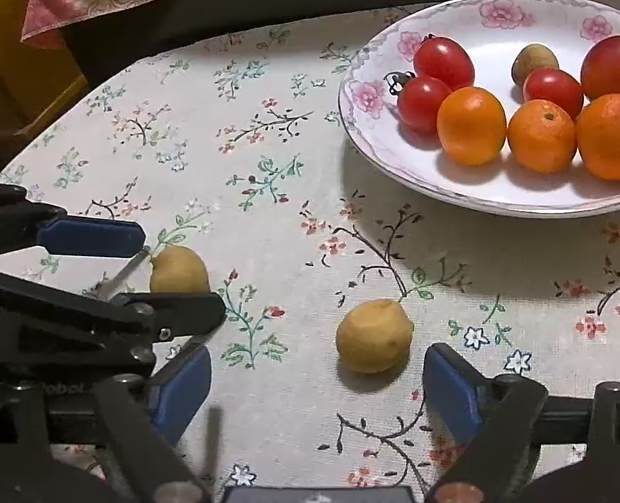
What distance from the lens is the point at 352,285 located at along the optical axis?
0.20m

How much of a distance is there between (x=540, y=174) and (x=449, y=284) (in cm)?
6.5

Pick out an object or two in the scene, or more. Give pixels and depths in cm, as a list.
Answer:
- shallow white plate (500,16): 25.1 cm

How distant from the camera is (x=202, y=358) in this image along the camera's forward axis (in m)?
0.12

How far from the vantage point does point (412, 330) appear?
0.16 meters

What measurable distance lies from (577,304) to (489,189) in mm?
63

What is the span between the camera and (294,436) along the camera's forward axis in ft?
0.53

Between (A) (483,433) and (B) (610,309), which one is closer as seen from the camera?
(A) (483,433)

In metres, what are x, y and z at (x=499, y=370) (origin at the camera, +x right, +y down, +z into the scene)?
(0.066, 0.042, 0.154)

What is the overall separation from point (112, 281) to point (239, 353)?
9.3 cm

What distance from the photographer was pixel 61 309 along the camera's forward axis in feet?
0.45

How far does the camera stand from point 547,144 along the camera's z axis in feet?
0.57

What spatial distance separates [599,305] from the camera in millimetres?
155

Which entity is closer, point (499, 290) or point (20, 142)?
point (499, 290)

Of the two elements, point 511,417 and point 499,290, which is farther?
point 499,290

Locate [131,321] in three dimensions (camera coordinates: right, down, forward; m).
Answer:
(-0.059, 0.023, 0.149)

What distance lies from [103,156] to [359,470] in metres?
0.28

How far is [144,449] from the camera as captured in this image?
6.8 cm
